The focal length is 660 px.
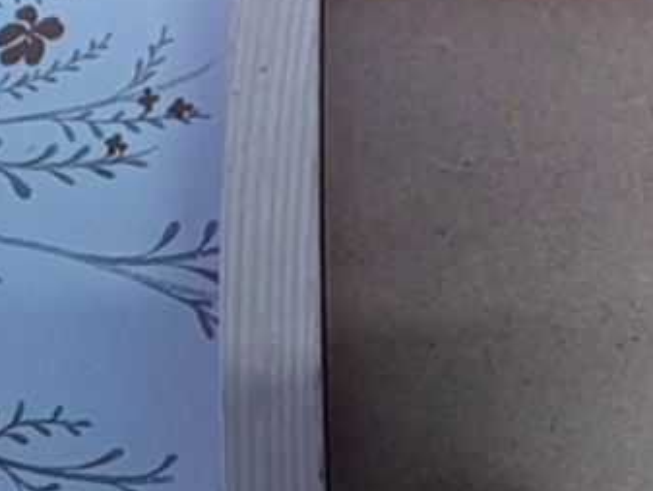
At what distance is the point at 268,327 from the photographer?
0.359 ft

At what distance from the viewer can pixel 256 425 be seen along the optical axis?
10.7 cm

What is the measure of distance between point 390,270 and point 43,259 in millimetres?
62

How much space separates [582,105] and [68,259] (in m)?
0.10

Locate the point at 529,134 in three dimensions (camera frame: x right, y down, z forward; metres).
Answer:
(0.037, -0.020, 0.115)

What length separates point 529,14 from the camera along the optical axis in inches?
4.69

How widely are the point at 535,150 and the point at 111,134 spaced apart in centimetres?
7.7

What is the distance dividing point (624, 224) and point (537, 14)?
0.04m

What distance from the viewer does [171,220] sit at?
11.4 cm

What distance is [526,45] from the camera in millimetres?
118

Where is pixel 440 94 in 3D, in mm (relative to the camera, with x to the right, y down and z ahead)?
(20, -28, 117)

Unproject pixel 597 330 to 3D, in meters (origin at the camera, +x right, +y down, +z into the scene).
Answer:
(0.048, 0.015, 0.109)

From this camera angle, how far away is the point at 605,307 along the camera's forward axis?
110mm

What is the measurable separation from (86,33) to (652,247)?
0.12m

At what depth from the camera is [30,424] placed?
0.11 metres

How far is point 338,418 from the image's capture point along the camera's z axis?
10.7 centimetres

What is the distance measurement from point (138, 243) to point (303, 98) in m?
0.04

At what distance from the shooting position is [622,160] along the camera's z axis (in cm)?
11.4
